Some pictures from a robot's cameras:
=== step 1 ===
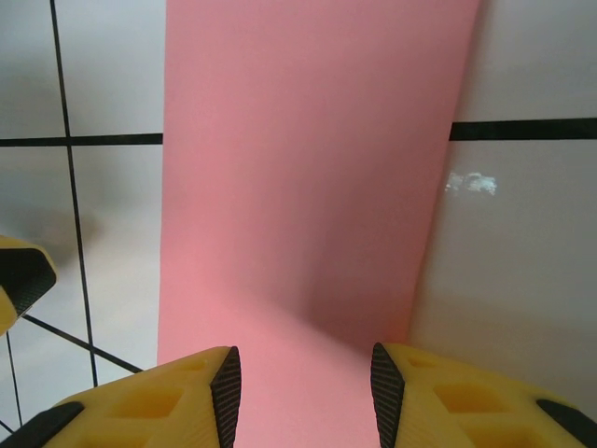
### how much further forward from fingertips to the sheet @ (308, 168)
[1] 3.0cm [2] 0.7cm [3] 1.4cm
1

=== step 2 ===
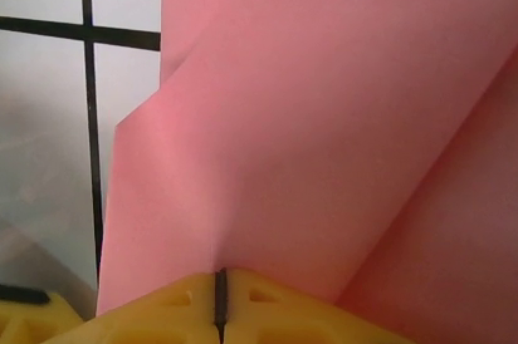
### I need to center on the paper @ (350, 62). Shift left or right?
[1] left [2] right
2

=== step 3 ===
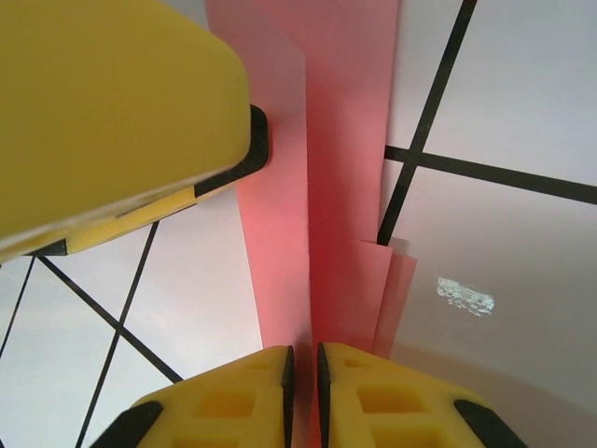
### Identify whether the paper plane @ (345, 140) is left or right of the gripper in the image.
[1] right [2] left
1

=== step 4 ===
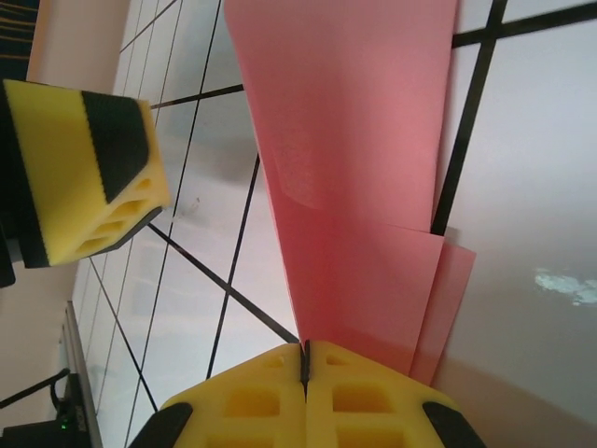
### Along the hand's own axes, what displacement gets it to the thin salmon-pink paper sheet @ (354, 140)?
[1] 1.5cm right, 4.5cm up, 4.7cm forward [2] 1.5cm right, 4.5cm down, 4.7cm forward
1

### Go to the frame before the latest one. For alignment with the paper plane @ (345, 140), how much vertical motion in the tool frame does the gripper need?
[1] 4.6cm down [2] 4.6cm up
2

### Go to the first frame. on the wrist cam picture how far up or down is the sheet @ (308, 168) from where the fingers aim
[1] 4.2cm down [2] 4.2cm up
2

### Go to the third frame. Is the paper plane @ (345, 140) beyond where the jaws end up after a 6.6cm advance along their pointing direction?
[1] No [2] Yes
1

